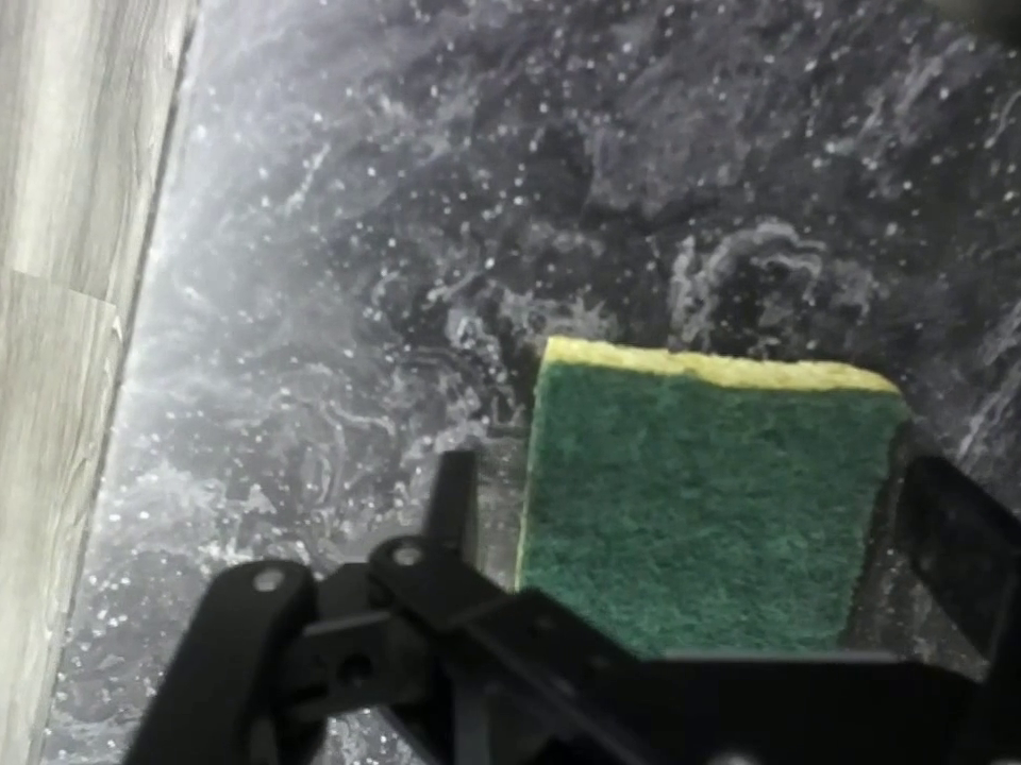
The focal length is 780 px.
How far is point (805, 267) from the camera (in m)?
0.15
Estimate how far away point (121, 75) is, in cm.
100.7
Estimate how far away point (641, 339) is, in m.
0.16
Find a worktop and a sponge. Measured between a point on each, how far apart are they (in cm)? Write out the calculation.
Worktop: pixel (346, 211), depth: about 15.0 cm
Sponge: pixel (707, 500), depth: about 16.5 cm
Gap across the image: about 9.3 cm
Depth gap = 16.5 - 15.0 = 1.5 cm
Total distance = sqrt(gap across the image^2 + depth gap^2) = sqrt(9.3^2 + 1.5^2) = 9.4 cm
